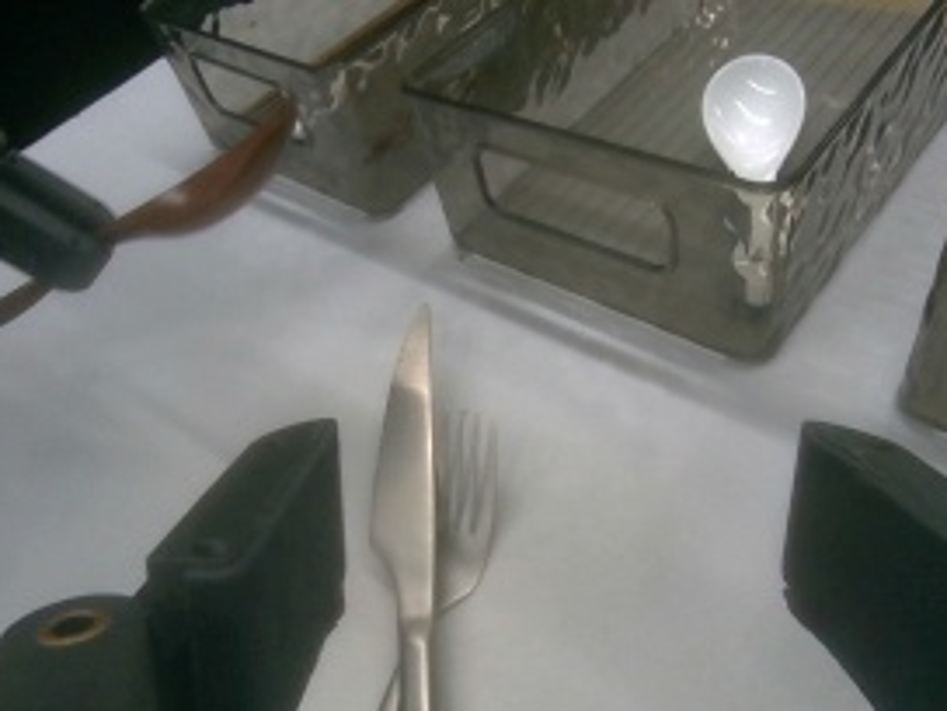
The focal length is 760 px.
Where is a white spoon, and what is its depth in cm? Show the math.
Position in the image: (757, 92)
Edges: (705, 118), (802, 118)
Span in pixels = 802 − 705 = 97 px
Physical span ≈ 4.0 cm
Distance = focal length × physical span ÷ span in pixels = 760 × 4.0 ÷ 97 = 31.3 cm
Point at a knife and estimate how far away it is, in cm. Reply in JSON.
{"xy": [402, 514], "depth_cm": 24.1}
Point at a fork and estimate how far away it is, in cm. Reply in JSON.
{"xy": [464, 433], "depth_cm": 27.4}
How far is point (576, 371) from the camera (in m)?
0.281
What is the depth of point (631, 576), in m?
0.229
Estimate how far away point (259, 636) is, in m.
0.069
